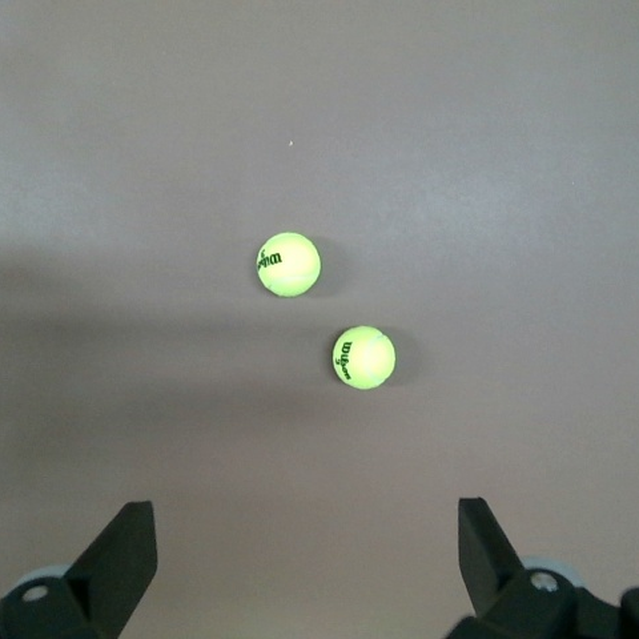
Range to the yellow-green tennis ball at (289, 260)? No need to be exact.
Answer:
21 in
Give the two-axis move, ignoring depth, that centers the gripper on the yellow-green tennis ball at (289, 260). No need to be exact.
Answer:
left 1 in / up 3 in
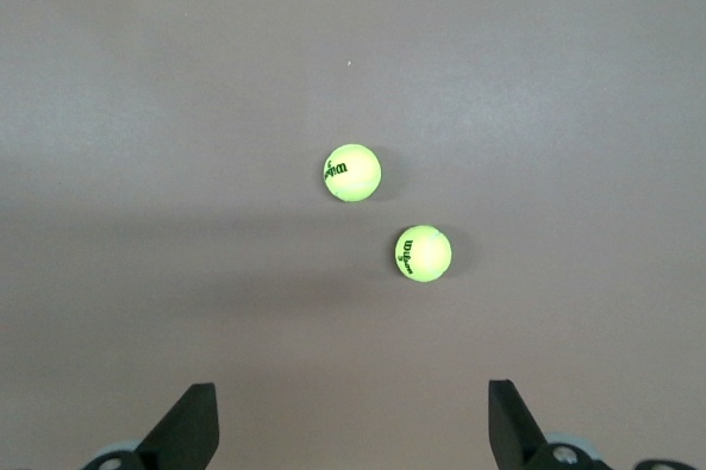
Range to the yellow-green tennis ball at (422, 252)? No need to be exact.
Answer:
21 in
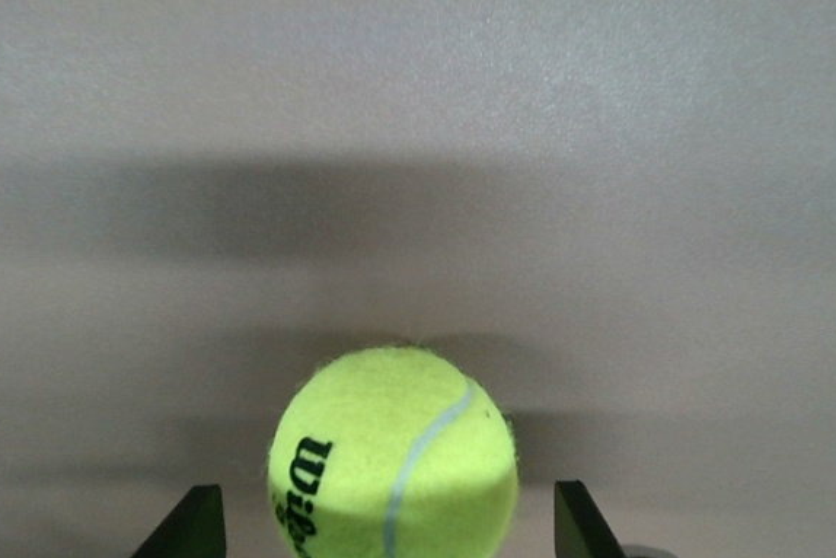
Range to the yellow-green tennis ball at (392, 465)? No need to be exact.
Answer:
5 in
